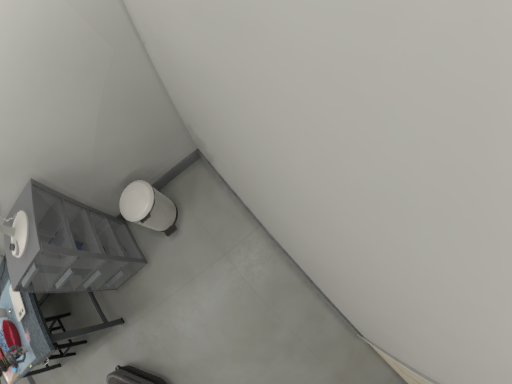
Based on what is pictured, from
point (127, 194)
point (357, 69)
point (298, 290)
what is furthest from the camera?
point (298, 290)

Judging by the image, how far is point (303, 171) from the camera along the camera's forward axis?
1.023 ft

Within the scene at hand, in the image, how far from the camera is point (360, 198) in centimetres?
22.6

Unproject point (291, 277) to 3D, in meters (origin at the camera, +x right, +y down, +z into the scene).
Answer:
(0.222, 0.535, 1.226)

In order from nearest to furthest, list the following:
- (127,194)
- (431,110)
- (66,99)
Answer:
(431,110) → (66,99) → (127,194)

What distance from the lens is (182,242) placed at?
4.368ft

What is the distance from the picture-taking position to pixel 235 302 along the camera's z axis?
1189 mm

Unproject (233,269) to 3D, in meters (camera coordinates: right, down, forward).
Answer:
(-0.142, 0.490, 1.261)

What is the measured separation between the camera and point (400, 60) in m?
0.086

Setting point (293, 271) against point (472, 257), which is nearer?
point (472, 257)

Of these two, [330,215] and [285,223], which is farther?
[285,223]

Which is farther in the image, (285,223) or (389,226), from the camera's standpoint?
(285,223)

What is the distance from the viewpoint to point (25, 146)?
0.483 meters

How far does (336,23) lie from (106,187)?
1.362 m

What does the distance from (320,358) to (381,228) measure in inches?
52.86

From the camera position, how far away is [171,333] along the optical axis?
44.05 inches

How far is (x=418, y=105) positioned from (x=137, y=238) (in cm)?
163.8

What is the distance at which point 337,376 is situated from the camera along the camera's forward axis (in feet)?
3.141

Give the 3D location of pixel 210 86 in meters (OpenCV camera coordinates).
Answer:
(-0.093, -0.215, 0.384)

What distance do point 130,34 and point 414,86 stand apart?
0.921 m

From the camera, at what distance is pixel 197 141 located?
3.960ft

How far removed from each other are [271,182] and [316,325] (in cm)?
112.0

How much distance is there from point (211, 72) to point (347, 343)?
1.570 metres
